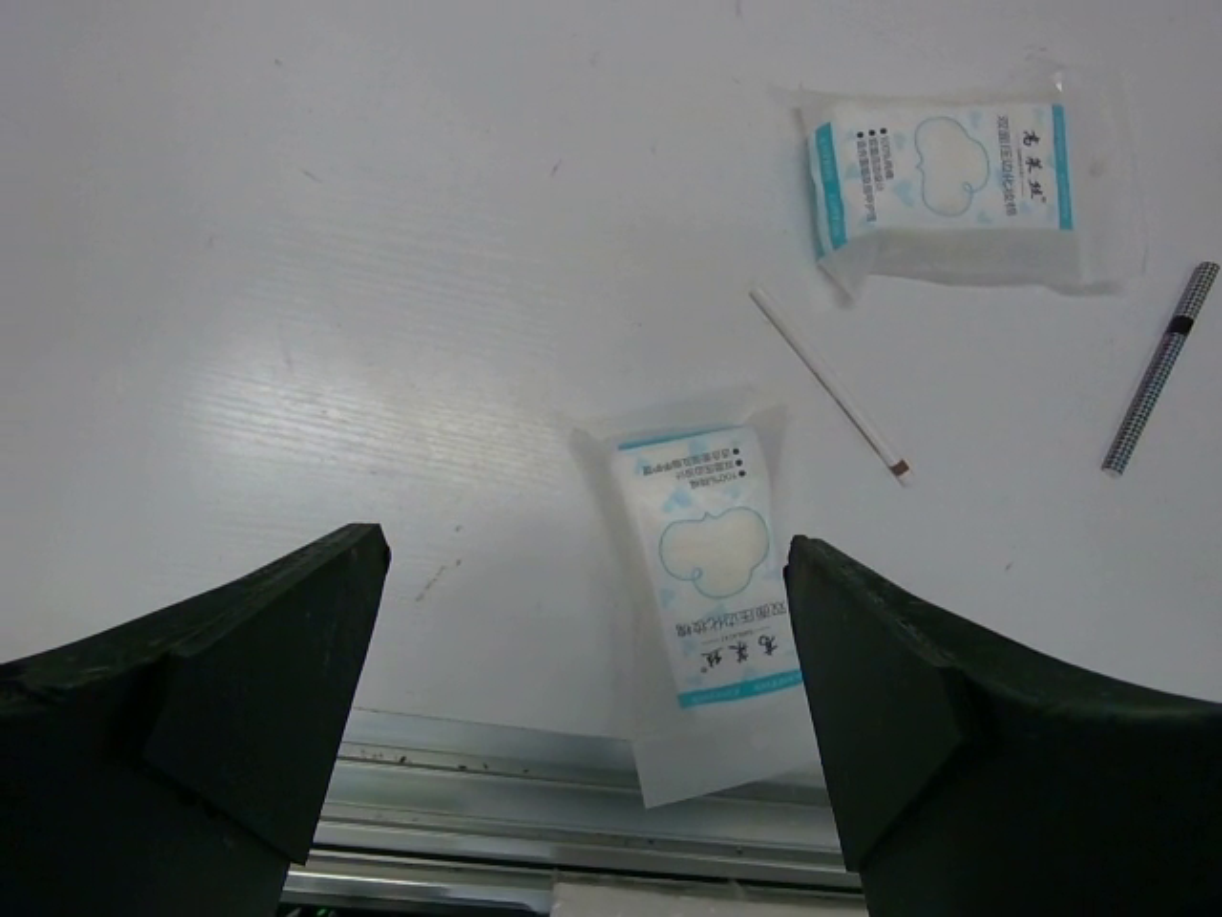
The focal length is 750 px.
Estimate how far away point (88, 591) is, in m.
0.331
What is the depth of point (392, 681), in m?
0.346
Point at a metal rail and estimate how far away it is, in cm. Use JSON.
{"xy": [573, 765], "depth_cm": 36.3}
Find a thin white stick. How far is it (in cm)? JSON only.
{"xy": [831, 383], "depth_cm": 37.8}
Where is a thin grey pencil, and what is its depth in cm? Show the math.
Position in the image: (1159, 367)
Edges: (1110, 473), (1210, 262)
Size in the image = √((1210 − 1110)² + (473 − 262)²) = 233 px
True size ≈ 13.0 cm
Depth = focal length × true size ÷ size in the image = 750 × 13.0 ÷ 233 = 41.8 cm
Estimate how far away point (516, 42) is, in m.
0.367
